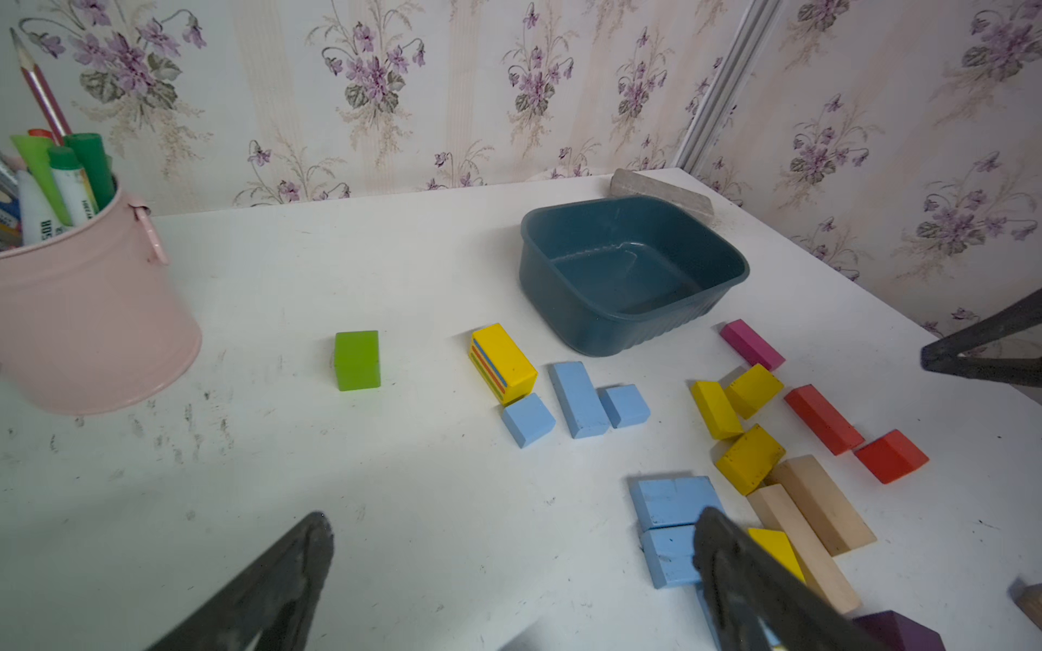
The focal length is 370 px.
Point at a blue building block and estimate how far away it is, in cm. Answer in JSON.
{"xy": [529, 421], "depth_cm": 27.4}
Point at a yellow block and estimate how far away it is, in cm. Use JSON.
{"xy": [501, 362], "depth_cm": 28.8}
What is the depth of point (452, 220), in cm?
46.2
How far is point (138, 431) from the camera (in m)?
0.228
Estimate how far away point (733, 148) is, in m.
0.756
